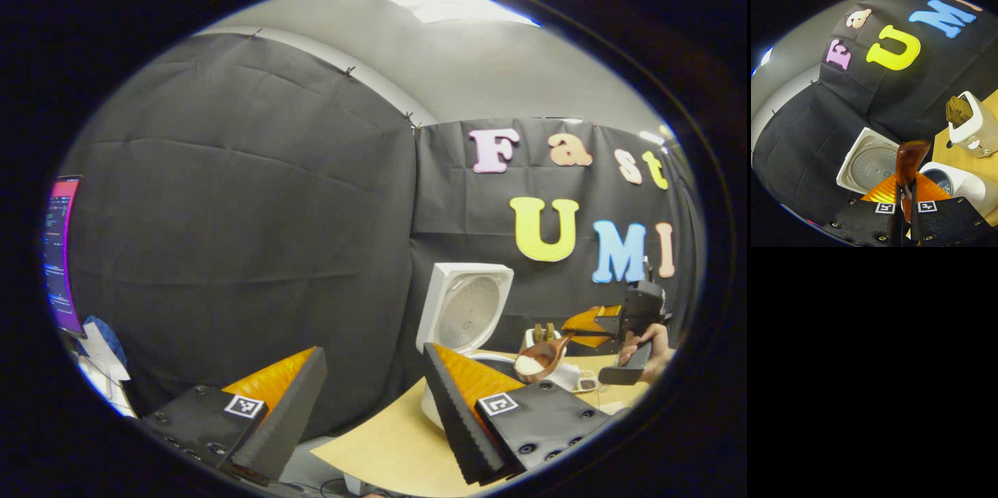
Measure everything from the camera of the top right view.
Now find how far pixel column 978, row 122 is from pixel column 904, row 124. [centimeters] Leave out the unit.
59.6

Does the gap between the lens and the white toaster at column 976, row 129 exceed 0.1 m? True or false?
true

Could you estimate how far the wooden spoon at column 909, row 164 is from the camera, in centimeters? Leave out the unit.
8.6

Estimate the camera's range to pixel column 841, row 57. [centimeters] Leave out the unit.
67.6

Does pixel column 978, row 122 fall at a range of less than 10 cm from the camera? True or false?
false

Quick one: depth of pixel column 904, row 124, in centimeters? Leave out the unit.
78.8

